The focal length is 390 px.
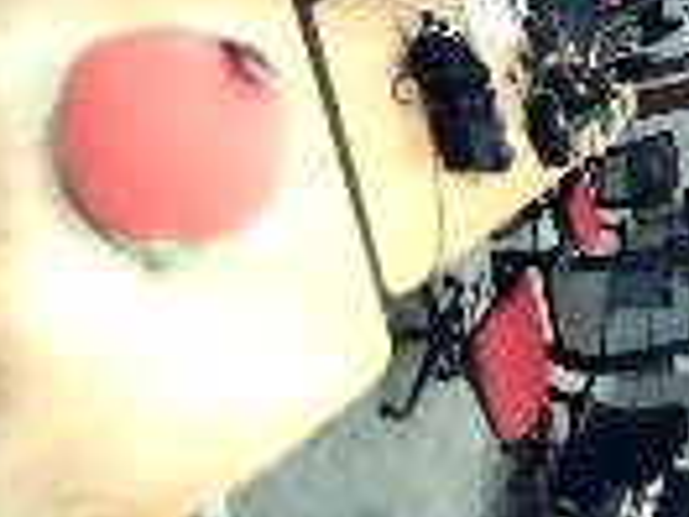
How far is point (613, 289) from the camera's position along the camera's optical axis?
3481mm

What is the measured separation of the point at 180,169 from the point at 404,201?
33.6 centimetres

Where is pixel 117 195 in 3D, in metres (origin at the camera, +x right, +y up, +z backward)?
(-0.103, 0.025, -0.159)

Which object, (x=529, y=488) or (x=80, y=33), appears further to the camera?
(x=529, y=488)

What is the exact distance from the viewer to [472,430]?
1.858m

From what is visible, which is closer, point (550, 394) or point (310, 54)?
point (310, 54)

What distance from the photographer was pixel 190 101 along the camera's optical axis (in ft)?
0.500

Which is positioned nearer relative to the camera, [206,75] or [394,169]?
[206,75]

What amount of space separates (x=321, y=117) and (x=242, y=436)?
259 mm

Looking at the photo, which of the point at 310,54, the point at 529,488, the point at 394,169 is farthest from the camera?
the point at 529,488

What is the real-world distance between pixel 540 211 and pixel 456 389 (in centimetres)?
105.2

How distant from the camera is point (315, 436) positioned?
1224mm

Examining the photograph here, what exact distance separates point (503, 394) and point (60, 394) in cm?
115.4

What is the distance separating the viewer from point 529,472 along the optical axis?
94.59 inches

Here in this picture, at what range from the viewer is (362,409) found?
4.471 ft

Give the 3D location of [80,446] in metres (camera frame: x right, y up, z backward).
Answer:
(-0.155, -0.120, -0.199)

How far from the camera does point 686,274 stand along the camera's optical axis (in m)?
3.183

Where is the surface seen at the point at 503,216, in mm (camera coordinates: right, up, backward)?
(276, 64, -647)

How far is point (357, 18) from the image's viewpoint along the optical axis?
413 millimetres

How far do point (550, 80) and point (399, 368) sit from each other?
111.9cm

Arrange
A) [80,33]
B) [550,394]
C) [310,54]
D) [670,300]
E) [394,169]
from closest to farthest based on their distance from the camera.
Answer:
1. [80,33]
2. [310,54]
3. [394,169]
4. [550,394]
5. [670,300]

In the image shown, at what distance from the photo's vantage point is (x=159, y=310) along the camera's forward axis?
23.5cm
